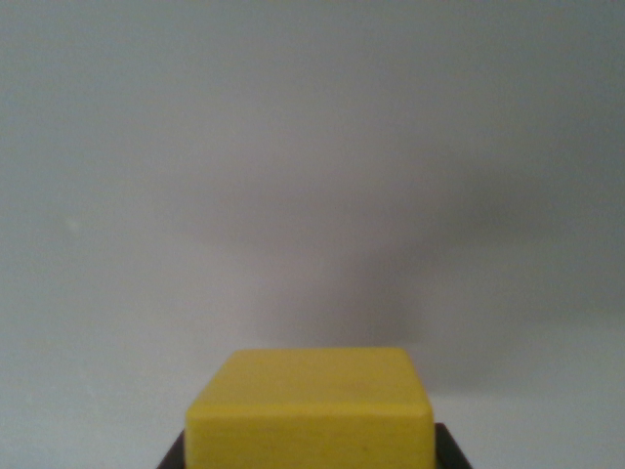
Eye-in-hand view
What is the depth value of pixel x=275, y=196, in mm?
Maybe 191 mm.
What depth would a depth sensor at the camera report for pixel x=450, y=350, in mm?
Roughly 190 mm.
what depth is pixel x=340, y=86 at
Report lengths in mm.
Approximately 188 mm.
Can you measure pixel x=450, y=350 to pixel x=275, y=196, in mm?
Around 74 mm.
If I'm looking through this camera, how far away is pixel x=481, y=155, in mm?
It's about 186 mm away.
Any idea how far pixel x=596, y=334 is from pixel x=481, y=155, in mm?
About 66 mm apart.
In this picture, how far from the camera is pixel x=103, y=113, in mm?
Maybe 194 mm.
